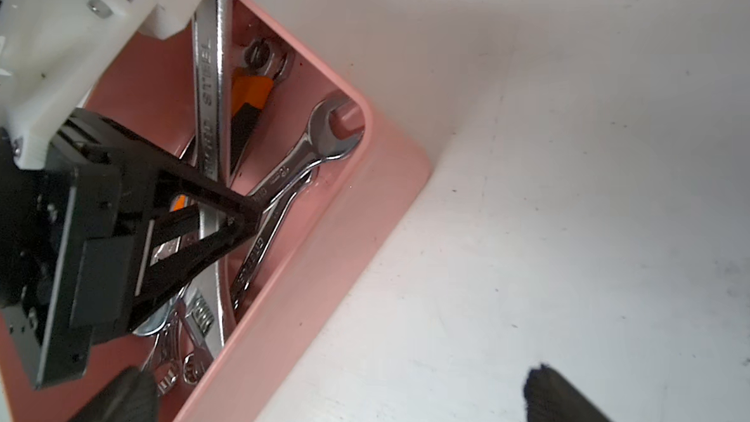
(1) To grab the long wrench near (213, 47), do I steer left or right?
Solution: left
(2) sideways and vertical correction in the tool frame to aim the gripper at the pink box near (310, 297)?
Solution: left: 8 millimetres, down: 51 millimetres
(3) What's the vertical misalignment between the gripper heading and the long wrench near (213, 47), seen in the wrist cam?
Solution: up: 41 millimetres
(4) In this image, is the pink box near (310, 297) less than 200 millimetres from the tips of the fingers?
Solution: yes
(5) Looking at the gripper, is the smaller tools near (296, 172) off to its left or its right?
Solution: left
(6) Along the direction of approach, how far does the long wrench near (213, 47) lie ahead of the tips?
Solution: 123 millimetres
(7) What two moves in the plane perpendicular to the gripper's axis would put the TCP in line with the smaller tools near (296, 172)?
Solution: left: 18 millimetres, down: 32 millimetres
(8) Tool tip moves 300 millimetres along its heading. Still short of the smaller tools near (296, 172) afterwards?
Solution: no
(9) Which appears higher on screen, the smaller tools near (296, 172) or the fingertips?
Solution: the smaller tools near (296, 172)
